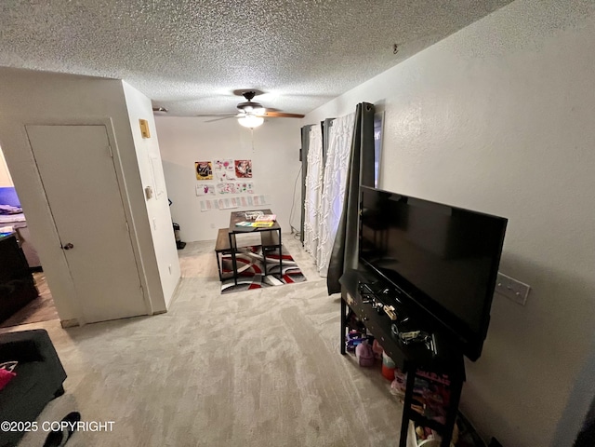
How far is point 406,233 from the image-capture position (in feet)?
4.84

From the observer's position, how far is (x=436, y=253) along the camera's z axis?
50.1 inches

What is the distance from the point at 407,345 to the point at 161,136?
464 centimetres

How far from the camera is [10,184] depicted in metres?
3.67

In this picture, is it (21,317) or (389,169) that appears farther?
(21,317)

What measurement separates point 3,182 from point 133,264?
3111 millimetres

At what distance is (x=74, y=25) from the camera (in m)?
1.18

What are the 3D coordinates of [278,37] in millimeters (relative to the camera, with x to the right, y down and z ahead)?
(-108, -1047, 1389)

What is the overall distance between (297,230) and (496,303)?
386 cm

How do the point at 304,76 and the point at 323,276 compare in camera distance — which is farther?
the point at 323,276

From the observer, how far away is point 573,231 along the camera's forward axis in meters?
0.96

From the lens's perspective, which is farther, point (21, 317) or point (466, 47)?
point (21, 317)

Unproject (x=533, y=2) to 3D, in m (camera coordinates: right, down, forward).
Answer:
(0.98, -0.92, 1.02)

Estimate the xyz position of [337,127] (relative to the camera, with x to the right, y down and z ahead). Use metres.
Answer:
(0.44, -1.07, 2.74)

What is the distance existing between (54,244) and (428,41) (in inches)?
133

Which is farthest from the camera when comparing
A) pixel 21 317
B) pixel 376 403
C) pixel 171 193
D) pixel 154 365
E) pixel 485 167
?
pixel 171 193

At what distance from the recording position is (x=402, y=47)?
159cm

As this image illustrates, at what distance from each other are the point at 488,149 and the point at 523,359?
104 cm

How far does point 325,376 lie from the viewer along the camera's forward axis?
6.00 ft

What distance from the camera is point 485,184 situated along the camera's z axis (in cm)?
129

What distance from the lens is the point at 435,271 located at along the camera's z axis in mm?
1287

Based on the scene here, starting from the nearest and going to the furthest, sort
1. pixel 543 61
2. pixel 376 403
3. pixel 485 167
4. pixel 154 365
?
1. pixel 543 61
2. pixel 485 167
3. pixel 376 403
4. pixel 154 365

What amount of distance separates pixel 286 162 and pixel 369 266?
10.9 feet
